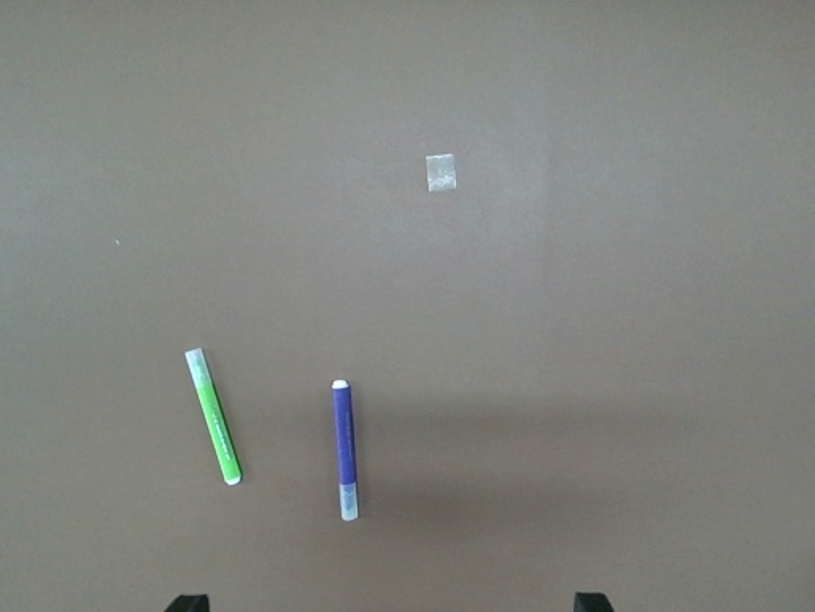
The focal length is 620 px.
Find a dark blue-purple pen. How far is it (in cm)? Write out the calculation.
Position in the image: (340, 388)
Opposite edges: (341, 380), (350, 519)
Apparent size = √((350 - 341)² + (519 - 380)²) = 139 px
Real size ≈ 13.5 cm
Distance from the camera = focal length × real size / apparent size = 620 × 13.5 / 139 = 60.2 cm
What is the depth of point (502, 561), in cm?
58.4
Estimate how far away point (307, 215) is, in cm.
54.5
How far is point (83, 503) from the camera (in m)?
0.610
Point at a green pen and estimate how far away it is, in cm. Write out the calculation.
Position in the image: (196, 360)
Opposite edges: (193, 350), (235, 484)
Apparent size = √((235 - 193)² + (484 - 350)²) = 140 px
Real size ≈ 13.2 cm
Distance from the camera = focal length × real size / apparent size = 620 × 13.2 / 140 = 58.5 cm
